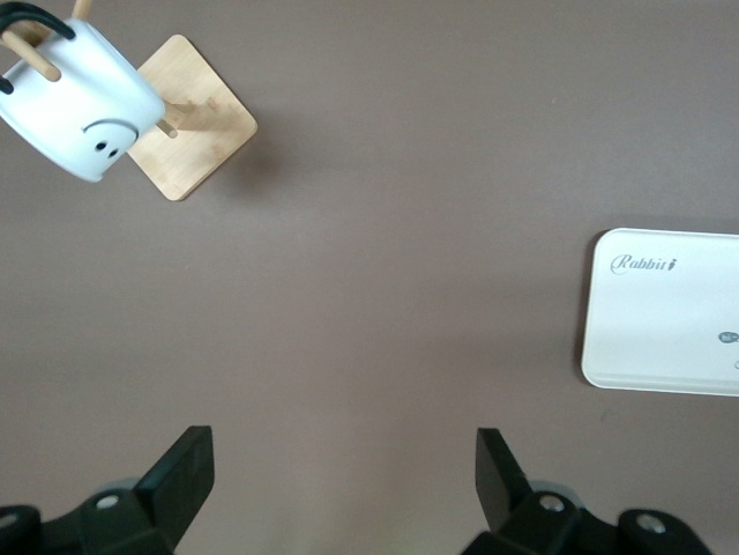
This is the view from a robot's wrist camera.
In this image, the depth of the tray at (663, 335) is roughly 61.5 centimetres.
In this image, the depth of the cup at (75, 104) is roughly 31.2 centimetres.
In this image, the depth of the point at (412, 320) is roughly 62.5 centimetres.
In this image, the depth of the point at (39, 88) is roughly 30.4 centimetres.
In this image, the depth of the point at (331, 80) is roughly 59.4 centimetres.
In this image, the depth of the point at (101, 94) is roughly 31.7 centimetres.
